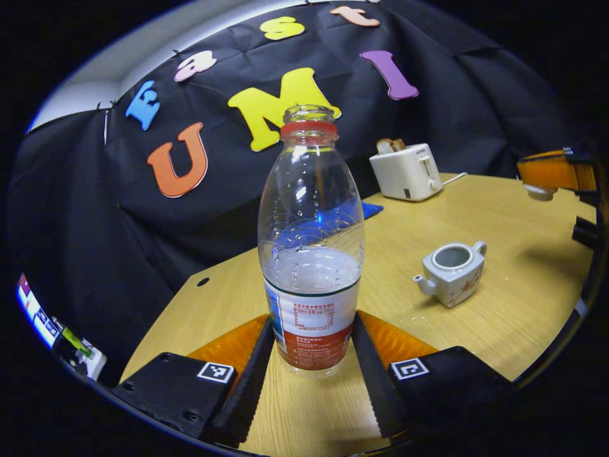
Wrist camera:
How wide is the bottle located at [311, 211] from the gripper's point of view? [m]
I'd put it at 0.057 m.
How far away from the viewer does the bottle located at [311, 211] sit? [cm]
9.5 cm or so.
